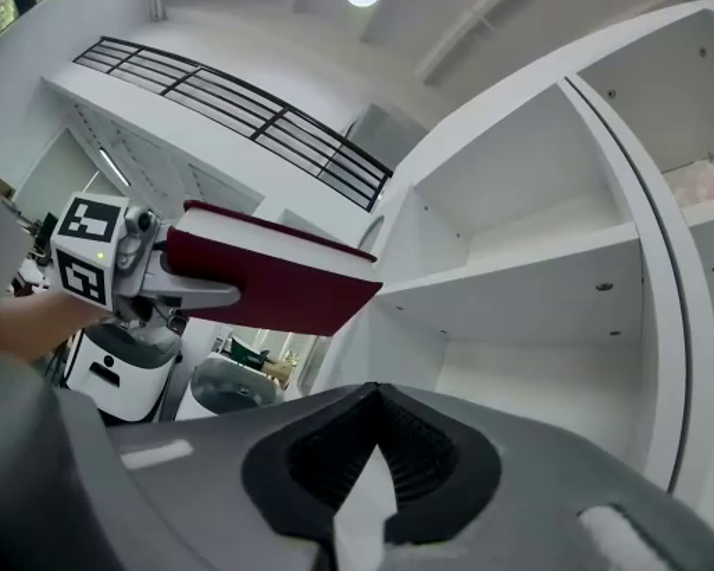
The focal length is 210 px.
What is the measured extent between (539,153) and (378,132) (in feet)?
12.000

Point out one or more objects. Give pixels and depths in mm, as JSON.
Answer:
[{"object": "book", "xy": [268, 282], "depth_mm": 205}, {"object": "open shelves", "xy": [545, 282], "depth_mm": 147}]

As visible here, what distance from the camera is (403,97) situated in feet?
8.173

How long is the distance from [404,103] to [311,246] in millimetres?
3689

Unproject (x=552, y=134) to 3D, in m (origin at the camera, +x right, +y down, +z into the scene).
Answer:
(0.330, -0.266, 0.223)

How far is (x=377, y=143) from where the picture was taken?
127.86 inches

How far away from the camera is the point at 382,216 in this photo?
591mm

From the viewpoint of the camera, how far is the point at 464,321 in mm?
324

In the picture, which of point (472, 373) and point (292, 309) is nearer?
point (292, 309)

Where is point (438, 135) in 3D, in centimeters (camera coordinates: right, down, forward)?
(71.1, -137.3, 157.3)

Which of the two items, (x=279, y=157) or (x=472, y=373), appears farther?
(x=279, y=157)

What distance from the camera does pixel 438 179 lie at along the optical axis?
44.4 cm

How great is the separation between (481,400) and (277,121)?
3033mm

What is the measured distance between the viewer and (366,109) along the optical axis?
281.3 cm

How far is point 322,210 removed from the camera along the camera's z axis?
1908mm

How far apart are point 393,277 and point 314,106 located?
3340mm

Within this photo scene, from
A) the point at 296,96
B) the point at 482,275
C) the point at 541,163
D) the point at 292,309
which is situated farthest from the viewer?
the point at 296,96

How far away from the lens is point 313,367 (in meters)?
0.521
